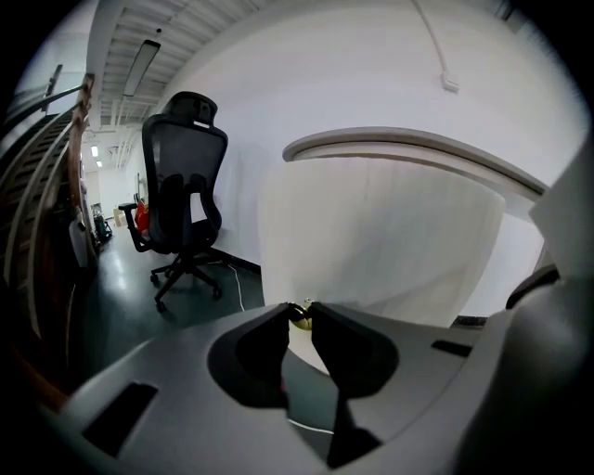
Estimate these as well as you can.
The camera sees the black office chair near (184, 209) at a depth of 58.5 cm.
Out of the point at (347, 142) and the point at (248, 203), closest to the camera is the point at (347, 142).
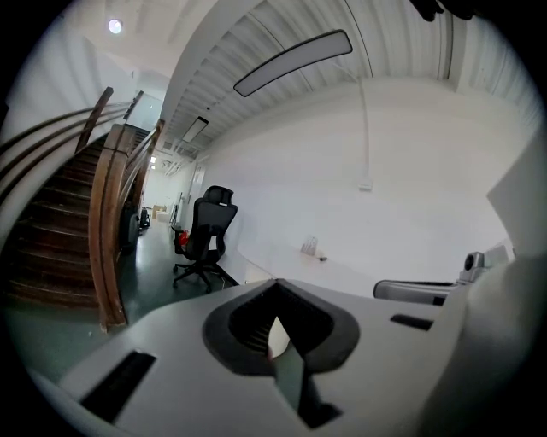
The camera sees the point at (230, 284) at a depth of 146.2 cm.
Out of the black office chair near (205, 235) and the point at (192, 135), closest to the camera is the black office chair near (205, 235).
